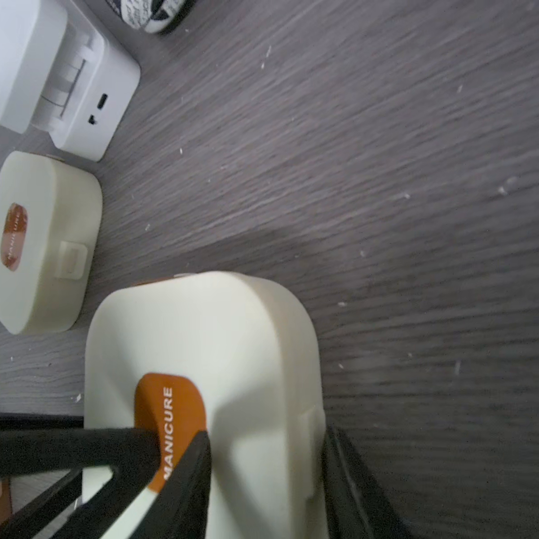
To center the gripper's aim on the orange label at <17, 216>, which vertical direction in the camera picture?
I'd say up.

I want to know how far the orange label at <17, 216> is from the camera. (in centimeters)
Around 19.7 centimetres.

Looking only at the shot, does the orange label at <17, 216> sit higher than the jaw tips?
Yes.

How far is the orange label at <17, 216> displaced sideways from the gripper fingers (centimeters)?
It comes to 17.2 centimetres left.

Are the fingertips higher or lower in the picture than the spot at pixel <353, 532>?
The fingertips are higher in the picture.

